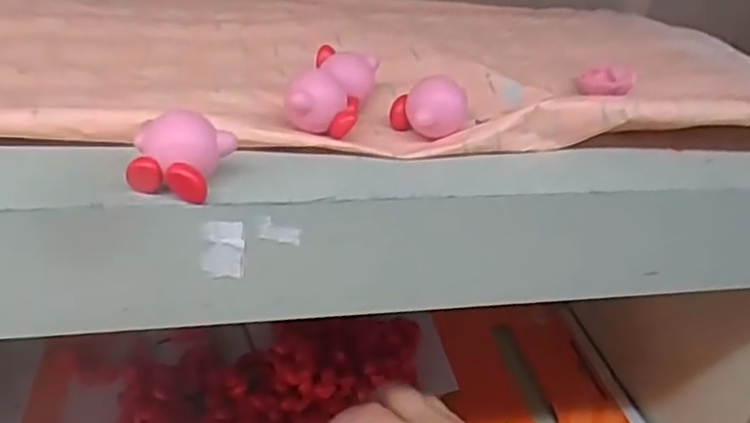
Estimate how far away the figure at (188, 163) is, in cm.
25.7
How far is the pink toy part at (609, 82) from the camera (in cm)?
36.0
